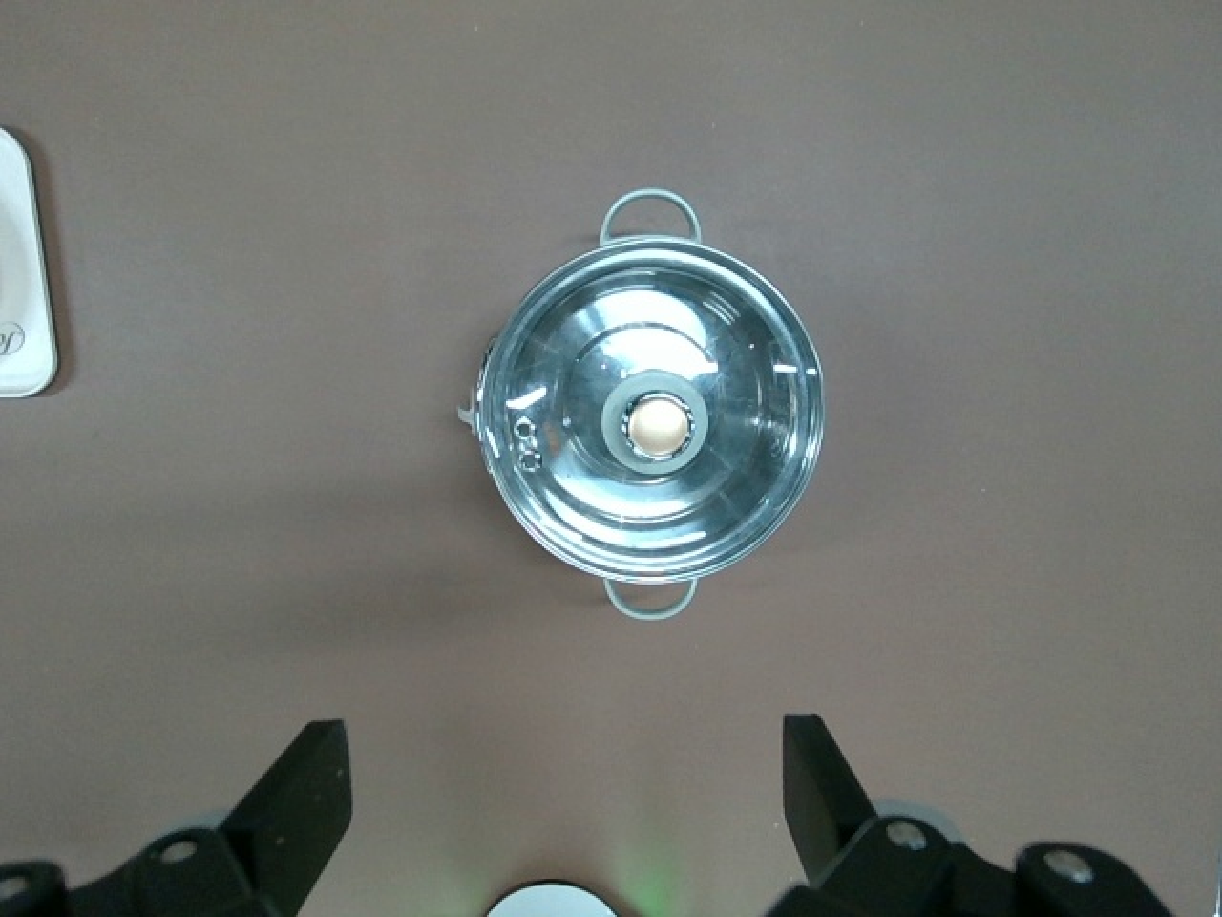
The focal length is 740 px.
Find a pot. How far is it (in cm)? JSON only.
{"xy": [642, 415], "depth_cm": 46.3}
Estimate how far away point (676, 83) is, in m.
0.601
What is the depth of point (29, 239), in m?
0.601
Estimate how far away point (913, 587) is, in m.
0.679
